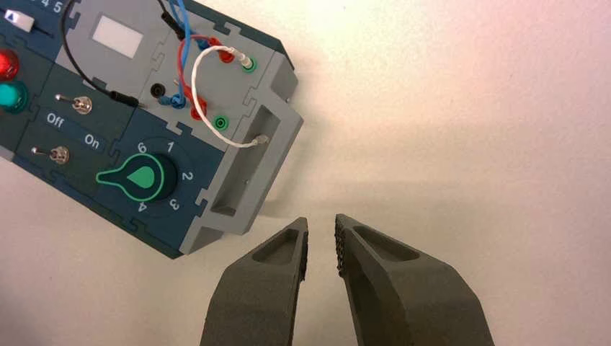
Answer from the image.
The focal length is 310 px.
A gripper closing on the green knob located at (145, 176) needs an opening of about 4.0 centimeters.
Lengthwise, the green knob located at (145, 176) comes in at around 7.0 centimeters.
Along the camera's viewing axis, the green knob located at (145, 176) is 26.0 centimeters out.
